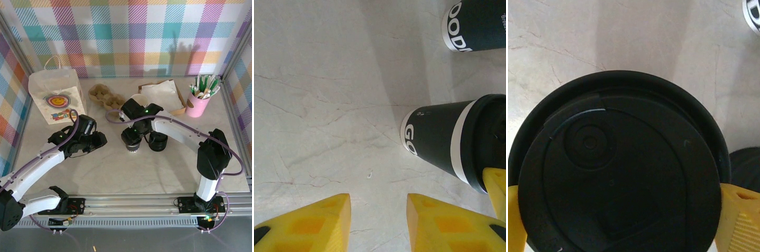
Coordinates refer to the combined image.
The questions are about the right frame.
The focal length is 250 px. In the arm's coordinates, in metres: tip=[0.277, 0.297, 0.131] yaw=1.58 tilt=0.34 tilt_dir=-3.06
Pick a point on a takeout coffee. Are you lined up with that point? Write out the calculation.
Takeout coffee: at (618, 163)
Going straight down, the gripper lands at: (619, 200)
Gap right in the image ≈ 0.000 m
Gap up in the image ≈ 0.017 m
Image right, in the arm's axes = (cos(yaw), sin(yaw)) = (cos(1.58), sin(1.58)) = (-0.009, 1.000)
Image up, in the arm's axes = (-sin(yaw), cos(yaw)) = (-1.000, -0.009)
Move = gap right * image right + gap up * image up = 0.000 * (-0.009, 1.000) + 0.017 * (-1.000, -0.009) = (-0.017, 0.000) m
Goal = tip + move = (0.277, 0.297) + (-0.017, 0.000) = (0.260, 0.297) m
Distance to move = sqrt((-0.017)^2 + 0.000^2) = 0.017 m
Lined up (within 0.02 m)? 0.017 < 0.02, so yes
